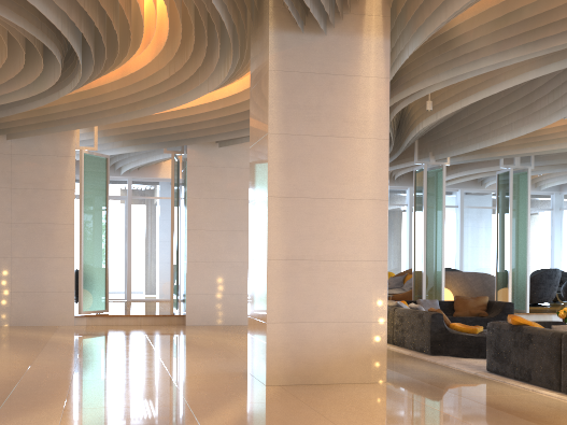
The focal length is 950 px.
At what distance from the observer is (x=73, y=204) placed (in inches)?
744

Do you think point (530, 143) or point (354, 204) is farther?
point (530, 143)

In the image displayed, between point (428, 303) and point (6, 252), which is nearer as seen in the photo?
point (428, 303)

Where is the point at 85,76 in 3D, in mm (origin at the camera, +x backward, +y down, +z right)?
(-13024, -1761, -2569)

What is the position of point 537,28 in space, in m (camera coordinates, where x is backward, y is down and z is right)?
(-9.90, -1.93, 2.65)

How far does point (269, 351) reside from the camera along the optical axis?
9461 millimetres

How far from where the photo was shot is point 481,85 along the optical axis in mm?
12816

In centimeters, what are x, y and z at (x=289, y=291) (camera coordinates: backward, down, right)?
(-953, 78, 7)

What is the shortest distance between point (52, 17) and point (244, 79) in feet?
18.9

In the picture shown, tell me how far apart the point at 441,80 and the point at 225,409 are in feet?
18.5

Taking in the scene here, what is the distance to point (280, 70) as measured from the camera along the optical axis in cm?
963

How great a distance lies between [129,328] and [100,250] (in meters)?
2.30

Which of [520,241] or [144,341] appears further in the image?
[520,241]

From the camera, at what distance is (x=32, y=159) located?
1880cm

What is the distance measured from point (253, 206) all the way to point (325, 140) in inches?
49.4

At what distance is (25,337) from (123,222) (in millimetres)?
10703

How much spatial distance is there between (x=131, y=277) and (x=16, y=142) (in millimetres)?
8175

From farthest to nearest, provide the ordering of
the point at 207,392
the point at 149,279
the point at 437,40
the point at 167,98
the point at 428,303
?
the point at 149,279, the point at 428,303, the point at 167,98, the point at 437,40, the point at 207,392

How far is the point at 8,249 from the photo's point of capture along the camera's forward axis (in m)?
18.6

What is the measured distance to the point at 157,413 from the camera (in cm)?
769

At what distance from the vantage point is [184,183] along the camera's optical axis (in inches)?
771

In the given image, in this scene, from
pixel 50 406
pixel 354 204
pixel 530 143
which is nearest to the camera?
pixel 50 406

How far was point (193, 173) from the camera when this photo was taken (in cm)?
1905
